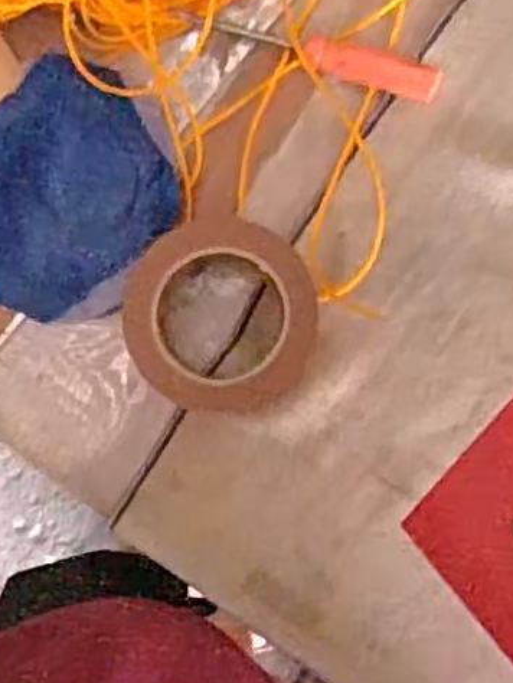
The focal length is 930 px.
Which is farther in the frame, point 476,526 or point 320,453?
point 320,453

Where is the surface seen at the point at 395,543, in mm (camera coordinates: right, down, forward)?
(85, 125, 585)

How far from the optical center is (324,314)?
59.0cm

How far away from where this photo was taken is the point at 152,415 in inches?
23.43

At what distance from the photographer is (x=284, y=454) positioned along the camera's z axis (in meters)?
0.597

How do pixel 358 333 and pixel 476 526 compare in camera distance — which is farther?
pixel 358 333

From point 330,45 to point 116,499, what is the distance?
31.5 centimetres

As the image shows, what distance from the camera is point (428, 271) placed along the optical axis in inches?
23.36

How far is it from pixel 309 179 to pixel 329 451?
174 millimetres

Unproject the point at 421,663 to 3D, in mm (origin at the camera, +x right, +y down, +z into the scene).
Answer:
(100, 197, 578)

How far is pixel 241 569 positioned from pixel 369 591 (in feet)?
0.268

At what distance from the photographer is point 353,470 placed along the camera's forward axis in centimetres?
59.4

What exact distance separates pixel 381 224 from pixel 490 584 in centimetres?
22.4

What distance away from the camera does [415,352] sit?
59.0 cm

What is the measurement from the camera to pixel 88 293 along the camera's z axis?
1.939 feet

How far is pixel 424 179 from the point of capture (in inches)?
23.36

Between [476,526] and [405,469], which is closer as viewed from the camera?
[476,526]

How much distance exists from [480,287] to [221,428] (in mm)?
185

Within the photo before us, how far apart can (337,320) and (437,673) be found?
22.3cm

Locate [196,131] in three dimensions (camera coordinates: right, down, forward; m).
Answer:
(-0.038, -0.132, 0.589)

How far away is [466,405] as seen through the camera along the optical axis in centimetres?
58.9
